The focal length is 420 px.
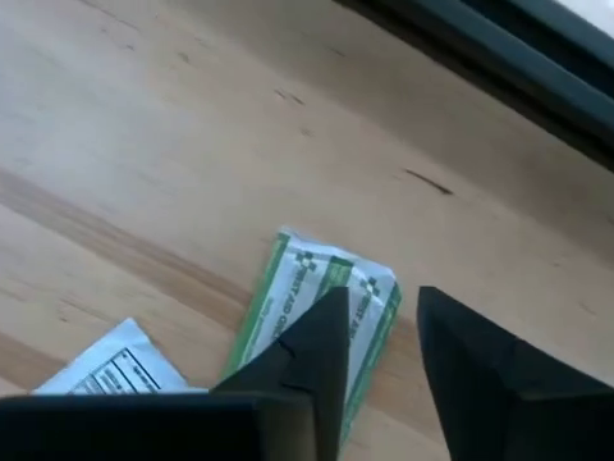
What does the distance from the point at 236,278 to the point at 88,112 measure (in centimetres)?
6.1

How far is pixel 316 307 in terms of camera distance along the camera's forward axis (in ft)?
0.294

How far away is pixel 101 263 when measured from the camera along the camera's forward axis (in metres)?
0.122

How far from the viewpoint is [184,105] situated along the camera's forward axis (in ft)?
0.388

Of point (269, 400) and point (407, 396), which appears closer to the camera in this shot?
point (269, 400)

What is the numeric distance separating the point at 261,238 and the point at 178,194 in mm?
26

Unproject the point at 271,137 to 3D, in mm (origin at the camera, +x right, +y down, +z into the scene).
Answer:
(-10, -26, 117)

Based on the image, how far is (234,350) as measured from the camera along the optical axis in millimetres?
119

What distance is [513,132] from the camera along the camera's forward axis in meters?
0.114

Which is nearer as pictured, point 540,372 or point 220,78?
point 540,372

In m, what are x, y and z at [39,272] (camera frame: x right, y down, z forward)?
(-0.075, 0.012, 0.123)

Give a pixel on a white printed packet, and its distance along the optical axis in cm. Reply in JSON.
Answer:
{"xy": [125, 365], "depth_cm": 12.1}

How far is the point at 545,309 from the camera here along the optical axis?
0.381 feet

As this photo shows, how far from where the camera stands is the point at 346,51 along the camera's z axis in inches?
4.53

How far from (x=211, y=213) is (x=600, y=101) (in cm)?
11.1

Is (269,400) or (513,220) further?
(513,220)

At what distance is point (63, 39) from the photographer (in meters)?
0.119

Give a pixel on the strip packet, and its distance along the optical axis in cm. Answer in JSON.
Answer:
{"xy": [297, 284], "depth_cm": 11.7}
